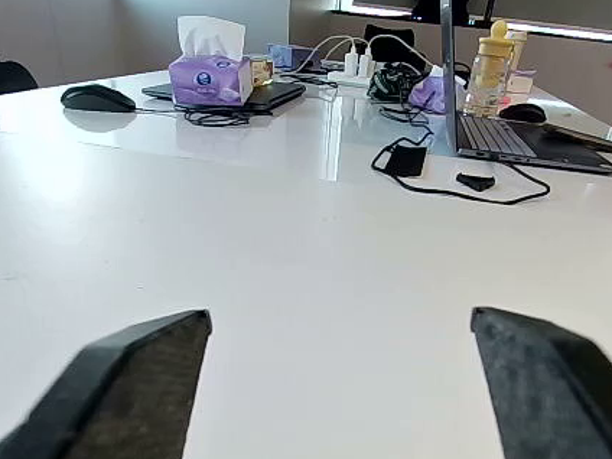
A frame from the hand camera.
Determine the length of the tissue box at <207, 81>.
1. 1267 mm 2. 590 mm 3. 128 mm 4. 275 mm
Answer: 3
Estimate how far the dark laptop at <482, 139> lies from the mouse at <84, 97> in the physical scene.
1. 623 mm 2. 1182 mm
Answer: 1
